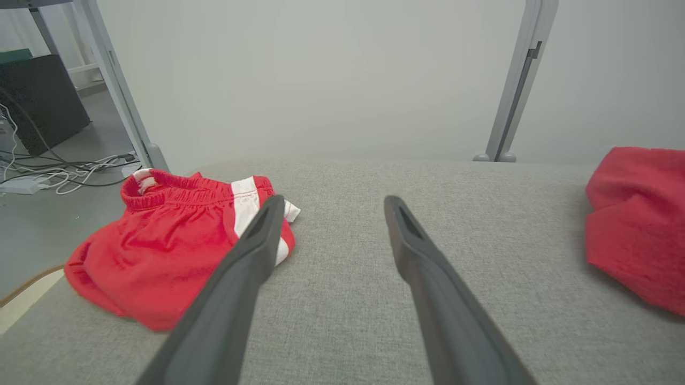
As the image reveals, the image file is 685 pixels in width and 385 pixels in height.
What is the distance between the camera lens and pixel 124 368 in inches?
6.55

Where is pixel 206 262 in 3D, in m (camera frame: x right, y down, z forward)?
(-0.100, 0.056, 0.191)

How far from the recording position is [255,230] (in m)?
0.087

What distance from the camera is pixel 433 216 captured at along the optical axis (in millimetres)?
274

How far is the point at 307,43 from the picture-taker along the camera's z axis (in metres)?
0.587

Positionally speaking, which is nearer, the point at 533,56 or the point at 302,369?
the point at 302,369

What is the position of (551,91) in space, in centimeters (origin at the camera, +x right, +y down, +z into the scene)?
(48.0, -22.0, 58.1)

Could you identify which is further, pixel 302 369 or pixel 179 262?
pixel 179 262

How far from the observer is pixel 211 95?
0.688m

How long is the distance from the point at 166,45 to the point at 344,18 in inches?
17.72

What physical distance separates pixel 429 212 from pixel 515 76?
49.3 cm

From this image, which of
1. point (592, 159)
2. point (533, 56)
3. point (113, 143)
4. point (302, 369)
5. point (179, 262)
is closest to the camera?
point (302, 369)

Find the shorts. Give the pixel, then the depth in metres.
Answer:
(160, 257), 0.195 metres

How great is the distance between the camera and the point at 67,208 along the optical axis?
928mm

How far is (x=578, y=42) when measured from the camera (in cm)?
52.1

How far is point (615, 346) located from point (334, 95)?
620 mm

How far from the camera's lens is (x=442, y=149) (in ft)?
2.237

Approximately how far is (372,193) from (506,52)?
19.22 inches
